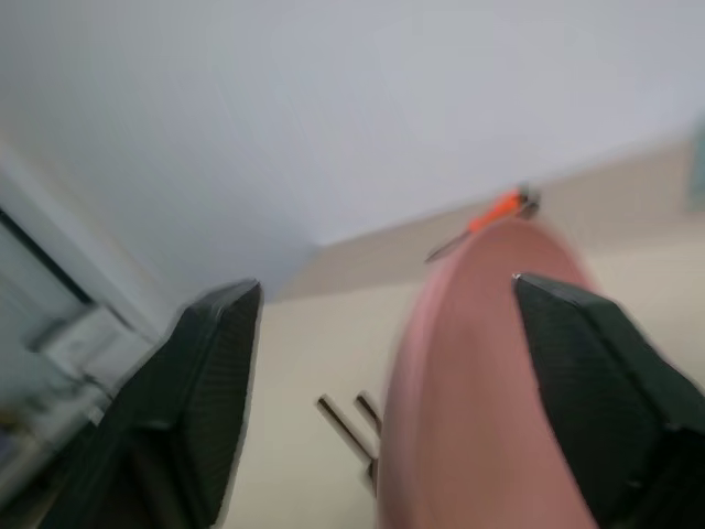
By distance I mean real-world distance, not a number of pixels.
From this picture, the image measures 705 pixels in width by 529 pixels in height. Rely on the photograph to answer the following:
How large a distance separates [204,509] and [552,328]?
69mm

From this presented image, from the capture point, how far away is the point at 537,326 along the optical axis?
9.1 cm

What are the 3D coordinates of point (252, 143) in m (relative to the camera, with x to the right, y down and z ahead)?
(-0.191, -0.245, 0.883)

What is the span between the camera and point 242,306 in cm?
8.4

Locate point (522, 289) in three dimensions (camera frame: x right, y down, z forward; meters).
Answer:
(0.039, 0.006, 0.097)

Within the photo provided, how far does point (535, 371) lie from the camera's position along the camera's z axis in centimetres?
9.1

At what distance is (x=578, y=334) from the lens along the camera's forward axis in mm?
75

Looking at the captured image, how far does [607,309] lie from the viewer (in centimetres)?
7.5

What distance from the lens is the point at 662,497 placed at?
0.062 m

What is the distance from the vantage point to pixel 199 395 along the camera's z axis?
0.205 ft

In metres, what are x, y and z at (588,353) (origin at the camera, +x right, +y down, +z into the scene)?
(0.041, 0.015, 0.072)

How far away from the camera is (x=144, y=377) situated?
6.3 centimetres

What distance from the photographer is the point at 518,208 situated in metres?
0.544
